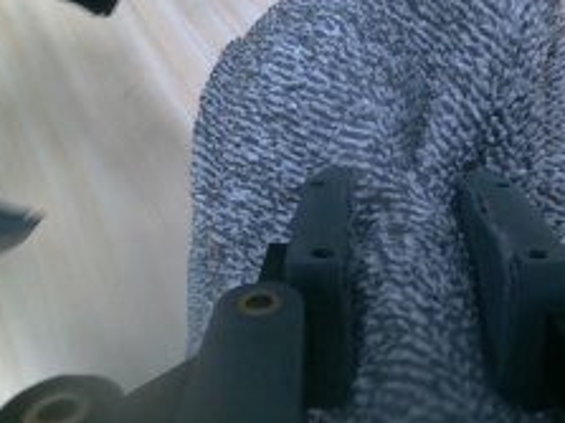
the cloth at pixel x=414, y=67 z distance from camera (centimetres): 10.8
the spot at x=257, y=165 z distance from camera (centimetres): 10.6
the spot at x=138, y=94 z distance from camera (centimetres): 20.5
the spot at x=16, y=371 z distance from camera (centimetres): 17.9
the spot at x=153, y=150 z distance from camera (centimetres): 19.4
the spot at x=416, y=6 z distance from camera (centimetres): 11.1
